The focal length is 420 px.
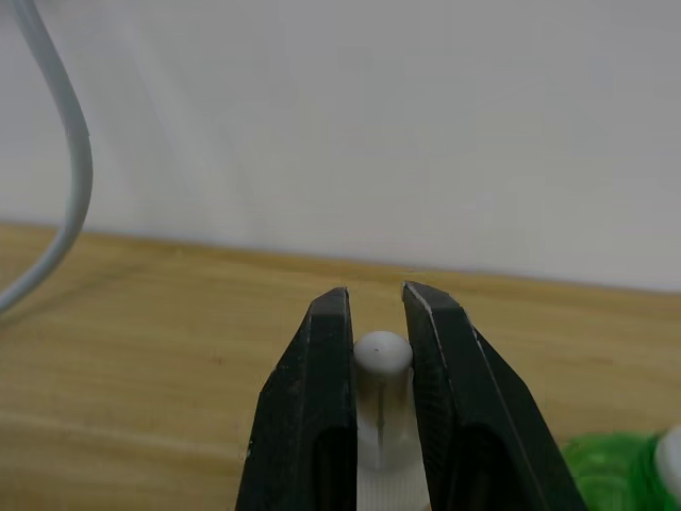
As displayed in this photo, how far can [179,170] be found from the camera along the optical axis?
0.624 ft

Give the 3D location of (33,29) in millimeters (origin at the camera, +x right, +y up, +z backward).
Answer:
(-116, 86, -153)

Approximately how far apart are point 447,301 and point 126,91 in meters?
0.158

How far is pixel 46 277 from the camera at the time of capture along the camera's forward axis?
0.180 m

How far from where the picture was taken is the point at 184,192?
0.197m

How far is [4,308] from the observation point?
0.168 metres

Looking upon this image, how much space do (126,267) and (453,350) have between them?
17.1 cm

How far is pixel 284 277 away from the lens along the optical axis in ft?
0.620

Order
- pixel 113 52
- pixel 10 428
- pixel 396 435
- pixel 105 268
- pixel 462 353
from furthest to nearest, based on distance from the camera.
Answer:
pixel 105 268 > pixel 113 52 > pixel 10 428 > pixel 396 435 > pixel 462 353

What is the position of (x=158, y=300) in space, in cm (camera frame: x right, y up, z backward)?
(-7.8, -1.8, -17.6)

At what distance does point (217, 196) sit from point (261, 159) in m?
0.031

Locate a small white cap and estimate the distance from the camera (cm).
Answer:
[382,357], 8.1 cm

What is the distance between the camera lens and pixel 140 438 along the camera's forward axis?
128 mm

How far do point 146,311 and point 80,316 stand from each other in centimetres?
2.6

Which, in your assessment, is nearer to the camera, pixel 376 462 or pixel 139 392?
pixel 376 462

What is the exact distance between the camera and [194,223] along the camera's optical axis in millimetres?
206

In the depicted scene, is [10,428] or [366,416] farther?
[10,428]

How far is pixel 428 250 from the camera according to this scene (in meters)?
0.195
